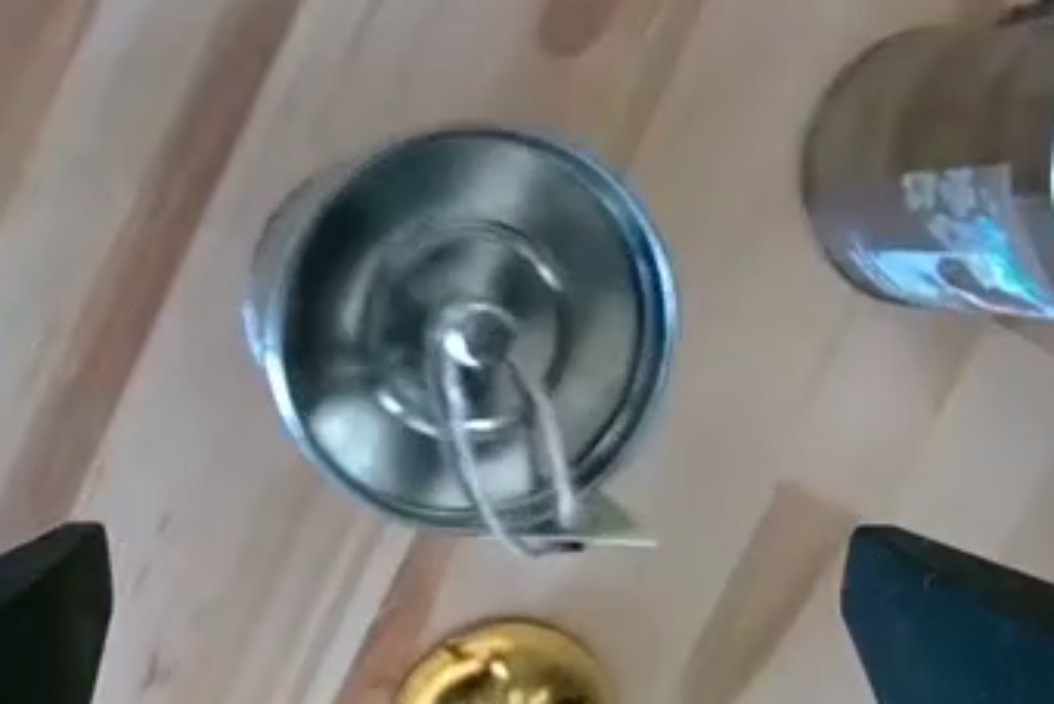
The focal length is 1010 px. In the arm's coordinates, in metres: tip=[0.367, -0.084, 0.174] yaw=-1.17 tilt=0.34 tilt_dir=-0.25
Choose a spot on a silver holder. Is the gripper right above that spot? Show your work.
Silver holder: pixel (463, 364)
Where the gripper would land: (352, 484)
Gap right in the image ≈ 0.020 m
Gap up in the image ≈ 0.021 m
Image right, in the arm's axes = (cos(yaw), sin(yaw)) = (cos(-1.17), sin(-1.17)) = (0.390, -0.921)
Image up, in the arm's axes = (-sin(yaw), cos(yaw)) = (0.921, 0.390)
Move = gap right × image right + gap up × image up = 0.020 × (0.390, -0.921) + 0.021 × (0.921, 0.390) = (0.027, -0.010) m
Goal = tip + move = (0.367, -0.084) + (0.027, -0.010) = (0.394, -0.094) m
Length of the move = √(0.027² + (-0.010)²) = 0.029 m
Lined up (within 0.02 m)? 0.029 ≥ 0.02, so no
